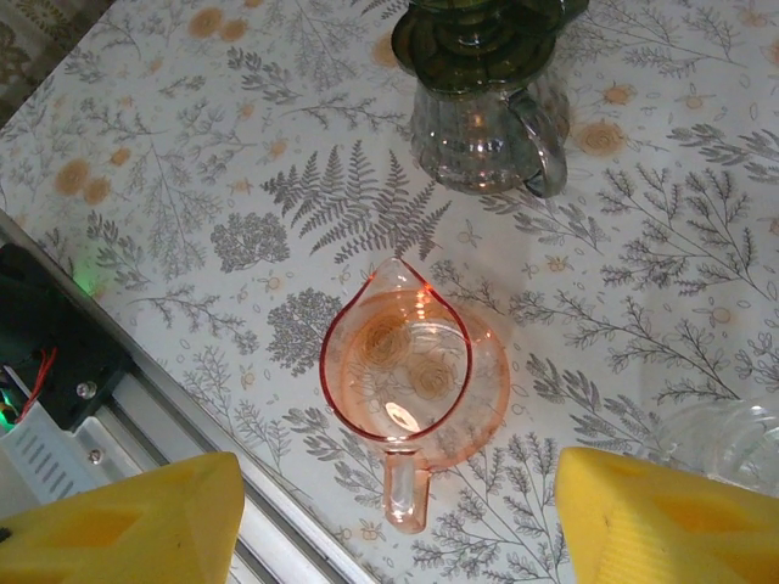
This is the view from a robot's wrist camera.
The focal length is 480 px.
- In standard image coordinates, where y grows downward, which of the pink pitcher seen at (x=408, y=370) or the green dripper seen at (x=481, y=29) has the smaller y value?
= the green dripper
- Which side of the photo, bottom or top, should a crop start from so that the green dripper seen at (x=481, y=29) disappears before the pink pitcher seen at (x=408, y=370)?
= top
